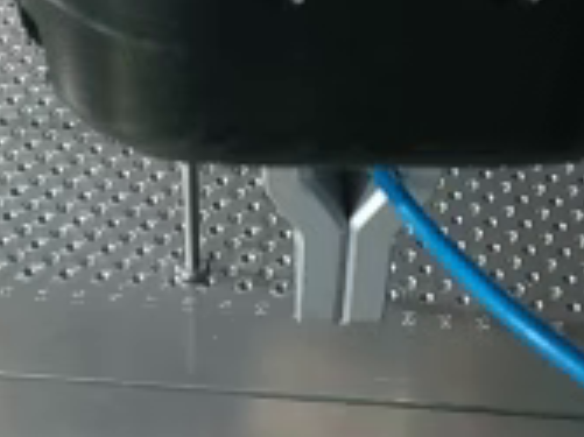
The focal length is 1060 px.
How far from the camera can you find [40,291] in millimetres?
575

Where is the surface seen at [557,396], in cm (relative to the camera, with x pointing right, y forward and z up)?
(13.6, 54.7, -9.1)

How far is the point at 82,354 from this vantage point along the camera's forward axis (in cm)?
54.8

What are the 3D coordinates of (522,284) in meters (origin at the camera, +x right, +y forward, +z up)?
(0.129, 0.596, -0.037)

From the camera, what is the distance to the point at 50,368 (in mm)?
541

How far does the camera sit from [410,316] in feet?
1.895

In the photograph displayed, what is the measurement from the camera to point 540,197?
644 millimetres

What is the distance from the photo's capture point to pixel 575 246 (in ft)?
2.028

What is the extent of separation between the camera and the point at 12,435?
0.514 meters

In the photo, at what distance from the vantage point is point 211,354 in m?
0.553

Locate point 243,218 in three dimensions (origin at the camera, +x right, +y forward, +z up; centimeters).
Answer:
(-2.9, 62.0, 0.0)

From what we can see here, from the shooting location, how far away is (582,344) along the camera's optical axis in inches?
22.42

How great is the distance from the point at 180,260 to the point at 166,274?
0.013m
